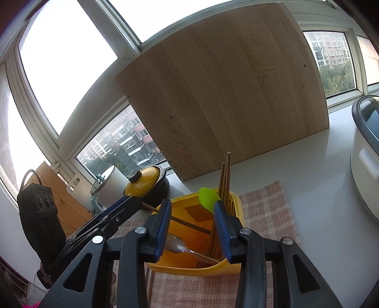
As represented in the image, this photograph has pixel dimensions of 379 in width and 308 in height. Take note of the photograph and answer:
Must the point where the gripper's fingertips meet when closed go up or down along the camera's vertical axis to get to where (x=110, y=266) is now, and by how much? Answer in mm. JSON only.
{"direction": "down", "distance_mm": 21}

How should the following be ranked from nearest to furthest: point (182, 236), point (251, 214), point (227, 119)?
point (182, 236) < point (251, 214) < point (227, 119)

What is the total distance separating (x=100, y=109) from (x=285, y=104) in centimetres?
59.0

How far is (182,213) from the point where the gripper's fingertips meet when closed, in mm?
122

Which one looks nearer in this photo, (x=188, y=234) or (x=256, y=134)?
(x=188, y=234)

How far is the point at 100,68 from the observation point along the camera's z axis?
1.166 feet

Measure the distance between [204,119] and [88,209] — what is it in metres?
0.802

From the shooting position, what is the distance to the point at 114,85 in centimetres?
37.0

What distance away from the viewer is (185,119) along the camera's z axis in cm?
37.9

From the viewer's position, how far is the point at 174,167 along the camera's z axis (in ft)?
1.551

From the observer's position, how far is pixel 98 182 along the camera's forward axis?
0.533 metres

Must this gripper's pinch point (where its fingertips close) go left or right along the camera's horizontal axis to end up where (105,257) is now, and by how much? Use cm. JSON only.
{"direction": "left", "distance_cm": 4.7}

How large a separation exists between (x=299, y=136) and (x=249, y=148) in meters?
0.168

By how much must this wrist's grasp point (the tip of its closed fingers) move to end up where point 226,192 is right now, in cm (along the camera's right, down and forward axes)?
(4.3, -0.3, 4.5)

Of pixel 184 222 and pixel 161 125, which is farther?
pixel 161 125

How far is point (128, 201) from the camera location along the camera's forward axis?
16.6cm

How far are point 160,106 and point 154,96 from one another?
0.035 m

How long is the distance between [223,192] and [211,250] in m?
0.101

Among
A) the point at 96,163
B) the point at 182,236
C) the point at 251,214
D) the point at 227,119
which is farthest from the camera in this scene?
the point at 96,163

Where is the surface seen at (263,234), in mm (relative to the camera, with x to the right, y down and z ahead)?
(138, 135, 232)

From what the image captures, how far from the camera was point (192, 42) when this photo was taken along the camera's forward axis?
26.2 centimetres

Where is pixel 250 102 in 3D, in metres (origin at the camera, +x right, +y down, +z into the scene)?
(0.152, -0.158, 0.324)

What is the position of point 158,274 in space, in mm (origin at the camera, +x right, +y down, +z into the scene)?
(-77, 260, 267)

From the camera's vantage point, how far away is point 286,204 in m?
0.240

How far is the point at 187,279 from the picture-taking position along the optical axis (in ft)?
0.763

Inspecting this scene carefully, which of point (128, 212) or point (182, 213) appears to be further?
point (182, 213)

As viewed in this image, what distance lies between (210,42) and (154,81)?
177 millimetres
